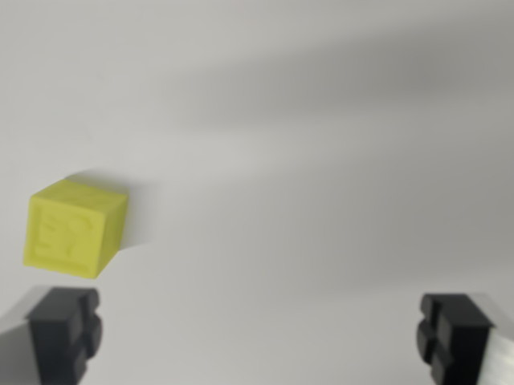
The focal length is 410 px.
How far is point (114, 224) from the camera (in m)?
0.319
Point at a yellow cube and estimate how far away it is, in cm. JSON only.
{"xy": [74, 228], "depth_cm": 29.8}
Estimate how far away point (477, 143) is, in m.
0.335
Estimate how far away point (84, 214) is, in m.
0.295
